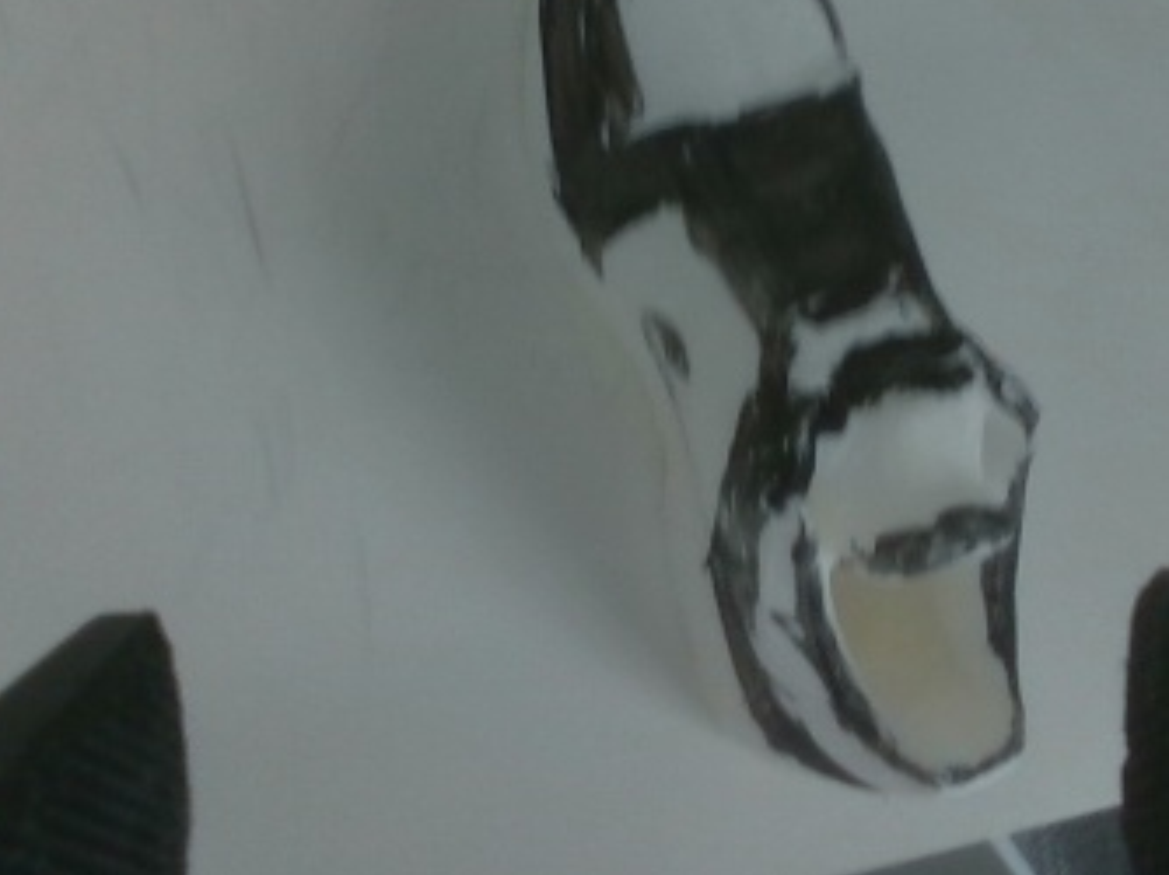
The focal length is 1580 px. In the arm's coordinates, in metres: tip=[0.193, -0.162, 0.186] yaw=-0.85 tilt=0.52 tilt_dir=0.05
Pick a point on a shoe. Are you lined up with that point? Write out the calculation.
Shoe: at (852, 421)
Spot straight below the gripper: (345, 497)
Gap right in the image ~ 0.063 m
Gap up in the image ~ 0.013 m
Image right, in the arm's axes = (cos(yaw), sin(yaw)) = (cos(-0.85), sin(-0.85)) = (0.660, -0.751)
Image up, in the arm's axes = (-sin(yaw), cos(yaw)) = (0.751, 0.660)
Move = gap right * image right + gap up * image up = 0.063 * (0.660, -0.751) + 0.013 * (0.751, 0.660) = (0.051, -0.039) m
Goal = tip + move = (0.193, -0.162) + (0.051, -0.039) = (0.244, -0.201) m
Distance to move = sqrt(0.051**2 + (-0.039)**2) = 0.064 m
Lined up (within 0.02 m)? 0.064 >= 0.02, so no
